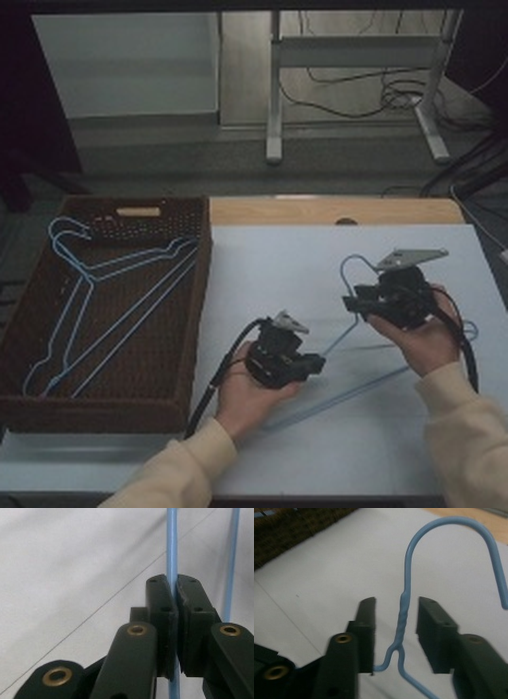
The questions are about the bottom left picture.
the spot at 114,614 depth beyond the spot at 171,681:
1.8 in.
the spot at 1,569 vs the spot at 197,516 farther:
The spot at 197,516.
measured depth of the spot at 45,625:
5.2 in.
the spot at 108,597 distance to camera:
5.8 in.
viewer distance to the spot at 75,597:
5.6 in.
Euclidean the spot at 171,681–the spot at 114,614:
2.3 in.
